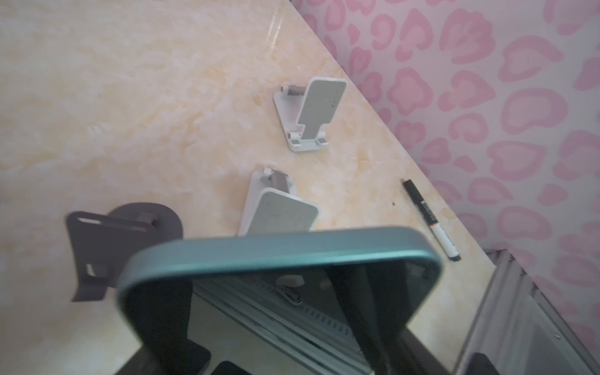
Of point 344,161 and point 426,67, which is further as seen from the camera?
point 426,67

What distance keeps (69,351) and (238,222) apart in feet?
0.59

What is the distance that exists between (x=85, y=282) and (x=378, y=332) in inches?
8.72

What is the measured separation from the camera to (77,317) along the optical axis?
0.615 ft

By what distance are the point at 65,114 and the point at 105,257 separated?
0.20m

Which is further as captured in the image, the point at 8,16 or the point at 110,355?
the point at 8,16

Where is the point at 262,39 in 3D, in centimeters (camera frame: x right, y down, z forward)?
(-7.4, -26.9, 43.8)

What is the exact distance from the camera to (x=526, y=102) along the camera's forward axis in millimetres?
396

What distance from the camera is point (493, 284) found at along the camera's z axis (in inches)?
17.35

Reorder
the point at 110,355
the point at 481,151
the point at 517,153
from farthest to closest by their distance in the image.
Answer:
1. the point at 481,151
2. the point at 517,153
3. the point at 110,355

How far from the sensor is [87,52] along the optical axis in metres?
0.28

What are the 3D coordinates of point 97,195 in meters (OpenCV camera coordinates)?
(-0.216, 0.008, 0.227)

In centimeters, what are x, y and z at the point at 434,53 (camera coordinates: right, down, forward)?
(24.5, -23.2, 44.6)

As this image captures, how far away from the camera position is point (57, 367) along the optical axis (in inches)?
6.77

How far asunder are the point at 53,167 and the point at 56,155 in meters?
0.01

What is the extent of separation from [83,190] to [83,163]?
3.1 centimetres

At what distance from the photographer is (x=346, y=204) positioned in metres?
0.37

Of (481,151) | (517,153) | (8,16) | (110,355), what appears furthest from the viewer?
(481,151)

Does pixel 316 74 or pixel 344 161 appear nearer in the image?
pixel 344 161

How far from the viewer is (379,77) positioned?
528 mm

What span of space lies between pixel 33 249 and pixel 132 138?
0.14 meters

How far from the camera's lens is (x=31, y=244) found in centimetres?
19.0

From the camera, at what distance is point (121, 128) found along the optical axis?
26.3 cm
